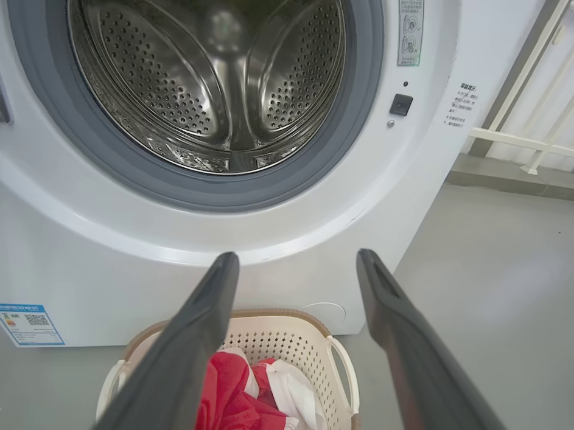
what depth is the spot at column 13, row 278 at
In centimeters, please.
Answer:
Maybe 38.2 centimeters.
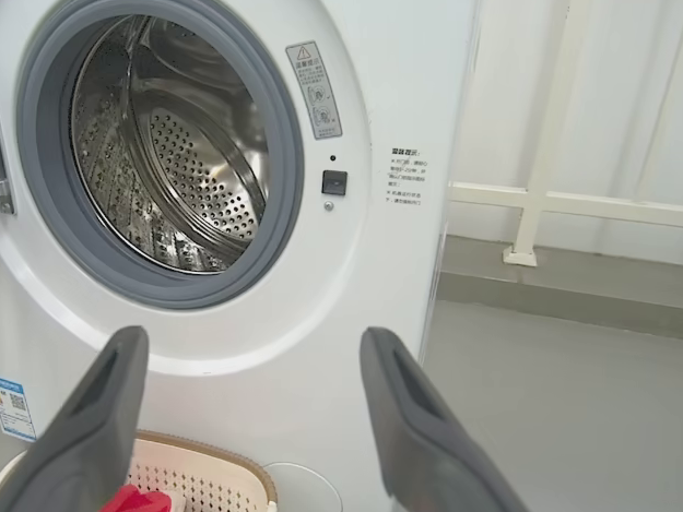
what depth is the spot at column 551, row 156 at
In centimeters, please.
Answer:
Maybe 123.1 centimeters.
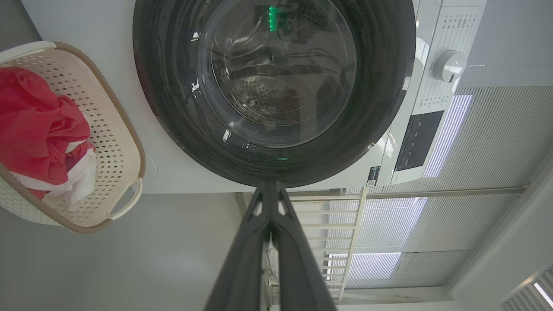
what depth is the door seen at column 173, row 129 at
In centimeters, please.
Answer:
Maybe 42.2 centimeters.
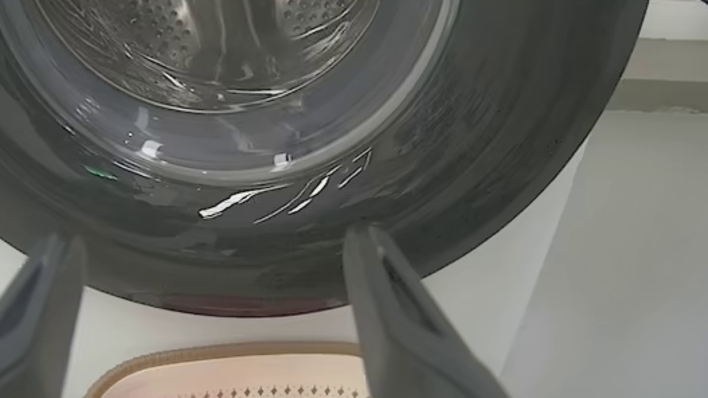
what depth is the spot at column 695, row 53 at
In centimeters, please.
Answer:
Maybe 153.8 centimeters.
